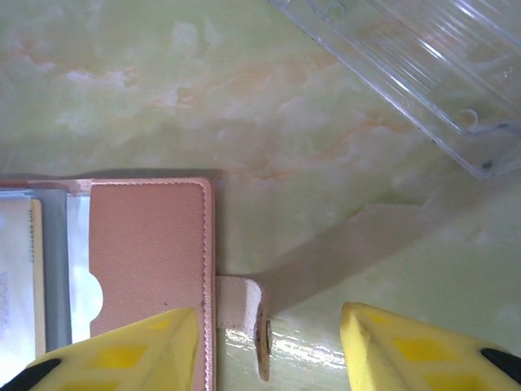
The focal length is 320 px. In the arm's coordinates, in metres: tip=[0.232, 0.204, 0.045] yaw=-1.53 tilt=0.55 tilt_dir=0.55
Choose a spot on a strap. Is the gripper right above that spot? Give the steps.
Strap: at (241, 299)
Spot straight below the gripper: (293, 290)
Offset right in the image ≈ -0.022 m
Offset up in the image ≈ -0.004 m
Image right, in the arm's axes = (cos(yaw), sin(yaw)) = (cos(-1.53), sin(-1.53)) = (0.041, -0.999)
Image up, in the arm's axes = (-sin(yaw), cos(yaw)) = (0.999, 0.041)
Move = offset right · image right + offset up · image up = -0.022 · (0.041, -0.999) + (-0.004) · (0.999, 0.041) = (-0.005, 0.022) m
Target = tip + move = (0.232, 0.204) + (-0.005, 0.022) = (0.227, 0.226) m
Length of the move = √((-0.005)² + 0.022²) = 0.023 m
Lined up (within 0.02 m)? 0.023 ≥ 0.02, so no
